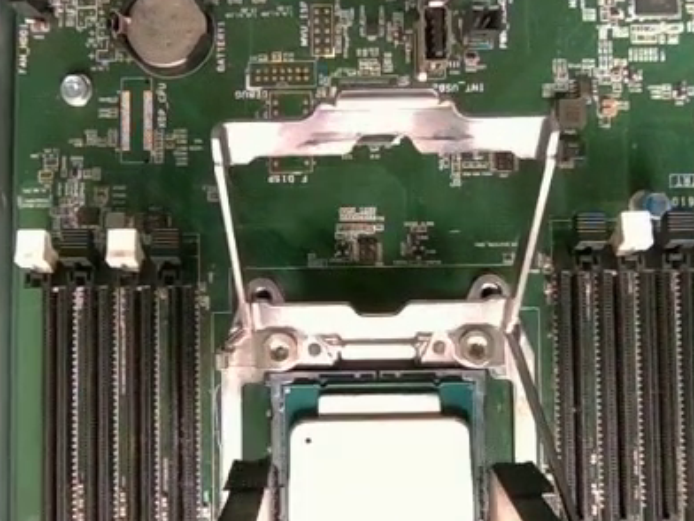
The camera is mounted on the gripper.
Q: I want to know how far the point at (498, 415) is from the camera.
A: About 6.8 in
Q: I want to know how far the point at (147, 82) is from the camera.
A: About 6.8 in
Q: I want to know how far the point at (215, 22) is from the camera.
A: About 6.8 in
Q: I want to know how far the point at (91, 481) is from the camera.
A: About 6.8 in
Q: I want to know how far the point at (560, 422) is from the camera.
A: About 6.8 in
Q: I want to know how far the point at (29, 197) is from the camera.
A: About 6.9 in
